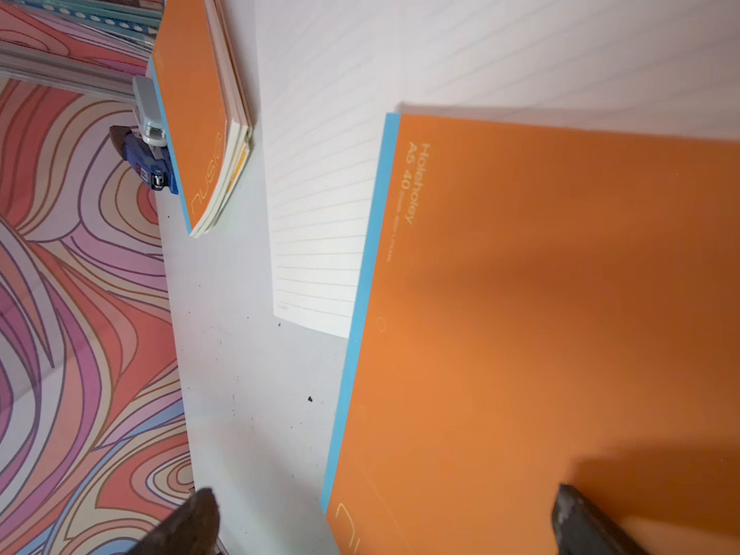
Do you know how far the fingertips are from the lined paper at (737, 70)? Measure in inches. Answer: Around 4.9 inches.
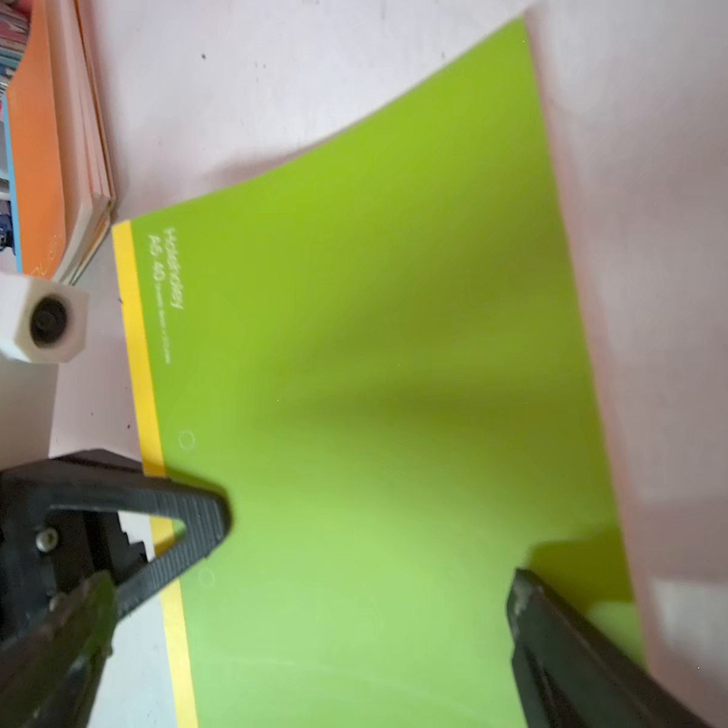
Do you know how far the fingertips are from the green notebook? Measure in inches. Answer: Around 2.5 inches.
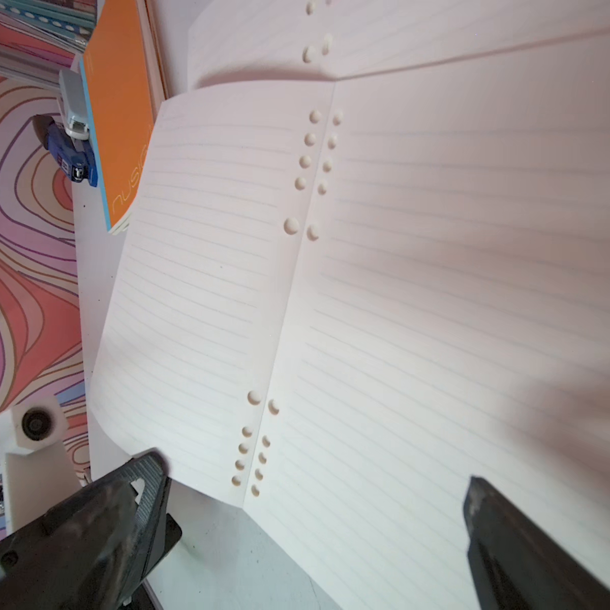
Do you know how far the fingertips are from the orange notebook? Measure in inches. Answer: Around 15.9 inches.
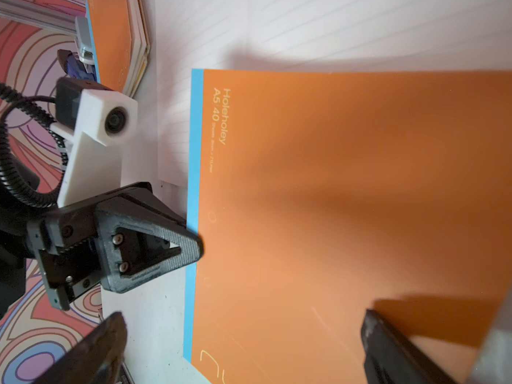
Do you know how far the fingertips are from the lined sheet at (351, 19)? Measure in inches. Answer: Around 4.7 inches.
